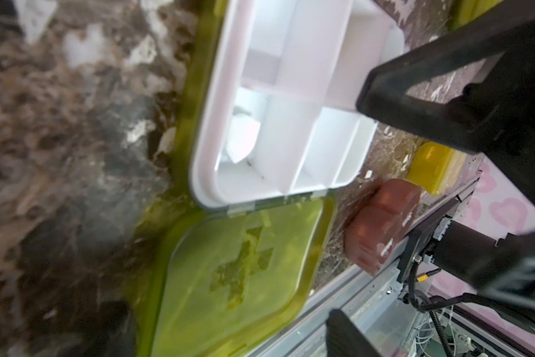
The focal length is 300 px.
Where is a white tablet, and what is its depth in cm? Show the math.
Location: (241, 138)
Endpoints: (234, 163), (248, 114)
Apparent size = sqrt((248 - 234)^2 + (163 - 114)^2) = 51 px
Real size ≈ 1.4 cm
Depth = focal length * real size / apparent size = 300 * 1.4 / 51 = 8.2 cm
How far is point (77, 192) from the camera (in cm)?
7.0
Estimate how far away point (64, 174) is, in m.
0.07
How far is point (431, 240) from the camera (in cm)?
39.8
